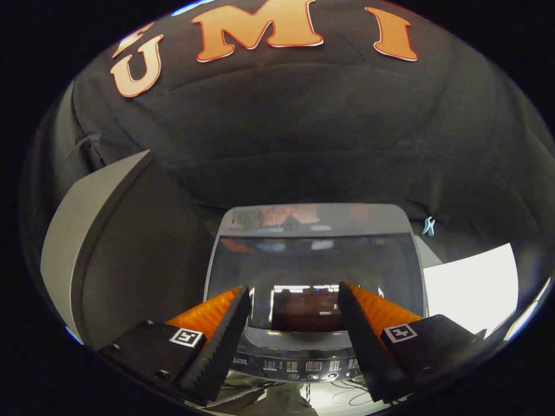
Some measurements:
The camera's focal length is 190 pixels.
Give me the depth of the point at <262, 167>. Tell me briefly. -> It's roughly 71.3 cm from the lens.
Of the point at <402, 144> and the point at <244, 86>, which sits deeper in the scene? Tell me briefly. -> The point at <402, 144>, it's more distant.
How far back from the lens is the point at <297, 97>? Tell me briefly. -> It's 48.7 cm away.
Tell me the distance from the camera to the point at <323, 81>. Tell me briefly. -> It's 43.2 cm away.
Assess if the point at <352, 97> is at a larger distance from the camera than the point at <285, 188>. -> No
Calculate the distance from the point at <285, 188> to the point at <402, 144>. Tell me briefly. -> Straight line: 53.1 cm.
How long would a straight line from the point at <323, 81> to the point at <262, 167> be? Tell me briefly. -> Looks like 43.2 cm.
